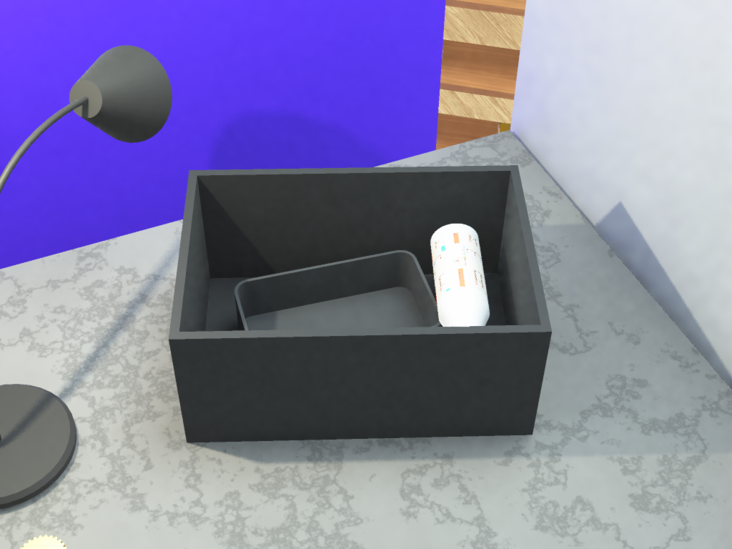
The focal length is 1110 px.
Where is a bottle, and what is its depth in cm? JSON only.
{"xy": [459, 277], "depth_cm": 124.0}
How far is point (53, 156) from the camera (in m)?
1.61
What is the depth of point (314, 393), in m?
1.16
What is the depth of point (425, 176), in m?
1.28
